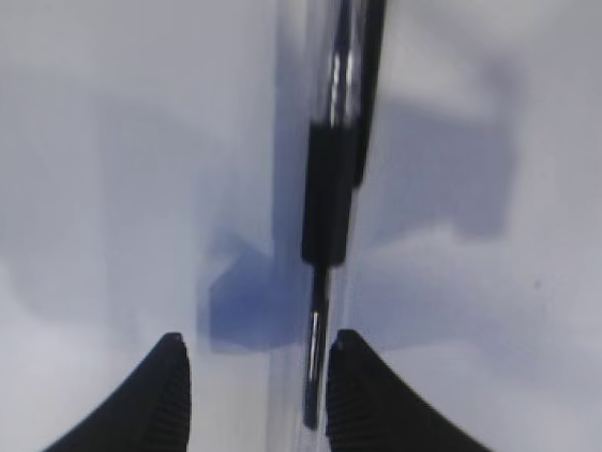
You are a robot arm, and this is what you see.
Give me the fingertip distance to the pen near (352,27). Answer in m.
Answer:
approx. 0.071 m
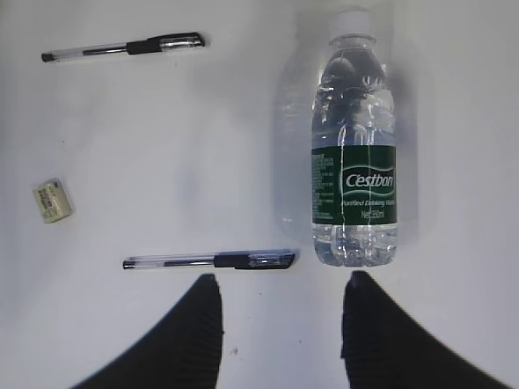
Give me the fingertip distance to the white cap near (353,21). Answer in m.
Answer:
approx. 0.233 m
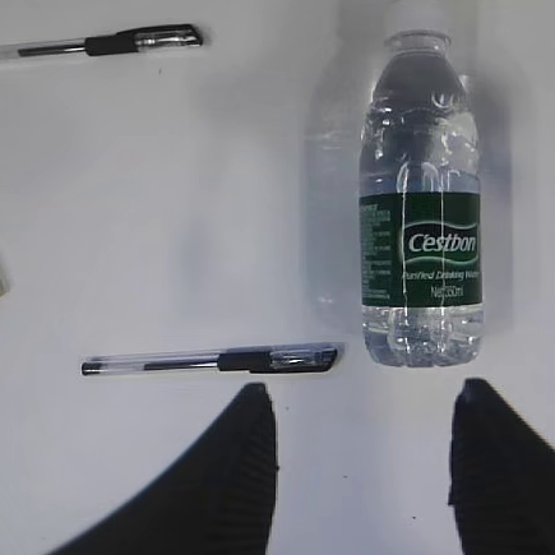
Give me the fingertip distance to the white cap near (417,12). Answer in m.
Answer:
approx. 0.232 m
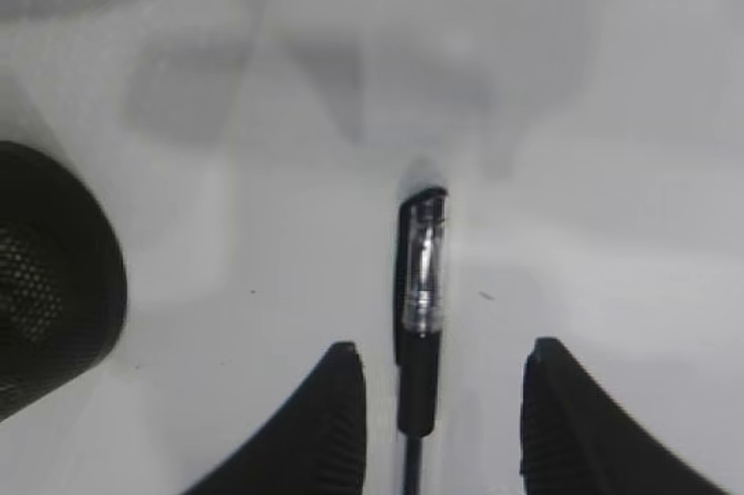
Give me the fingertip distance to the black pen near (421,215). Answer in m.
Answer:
approx. 0.050 m
